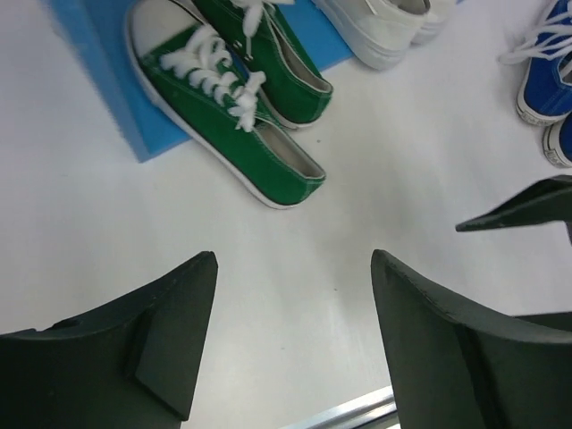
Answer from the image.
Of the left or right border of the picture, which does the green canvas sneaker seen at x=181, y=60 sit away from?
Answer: right
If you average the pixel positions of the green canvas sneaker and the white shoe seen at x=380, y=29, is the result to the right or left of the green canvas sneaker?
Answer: right
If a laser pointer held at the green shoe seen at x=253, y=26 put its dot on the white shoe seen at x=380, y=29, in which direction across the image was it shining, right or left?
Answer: right
